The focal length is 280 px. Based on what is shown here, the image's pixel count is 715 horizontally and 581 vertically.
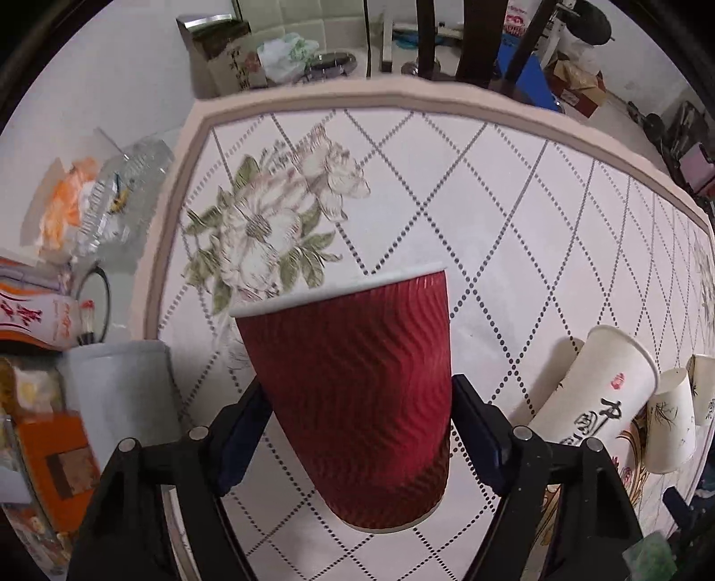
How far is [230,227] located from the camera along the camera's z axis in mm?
210

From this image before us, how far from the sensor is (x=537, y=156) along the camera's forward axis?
0.667 ft

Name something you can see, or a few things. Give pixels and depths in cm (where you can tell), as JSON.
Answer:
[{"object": "grey container", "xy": [120, 393]}, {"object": "red ribbed paper cup", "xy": [357, 393], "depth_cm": 7.5}]

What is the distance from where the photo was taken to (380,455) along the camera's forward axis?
8.1 centimetres

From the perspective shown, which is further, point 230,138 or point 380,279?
point 230,138

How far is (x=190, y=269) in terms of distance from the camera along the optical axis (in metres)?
0.208

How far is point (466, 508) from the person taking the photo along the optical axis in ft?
0.548

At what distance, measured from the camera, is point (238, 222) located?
0.691 feet

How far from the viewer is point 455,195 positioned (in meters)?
0.202

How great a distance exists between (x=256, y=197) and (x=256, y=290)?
0.270ft

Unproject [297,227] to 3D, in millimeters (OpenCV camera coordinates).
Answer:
(-48, -59, 206)

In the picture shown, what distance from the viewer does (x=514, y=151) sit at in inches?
8.07

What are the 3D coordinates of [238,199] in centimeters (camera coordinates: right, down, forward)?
(-10.6, -9.1, 21.4)

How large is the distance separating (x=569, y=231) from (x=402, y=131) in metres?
0.179

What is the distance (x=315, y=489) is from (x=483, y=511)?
143 mm

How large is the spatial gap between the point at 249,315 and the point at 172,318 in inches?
7.18

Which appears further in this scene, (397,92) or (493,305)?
(397,92)

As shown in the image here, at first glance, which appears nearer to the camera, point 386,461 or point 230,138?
point 386,461
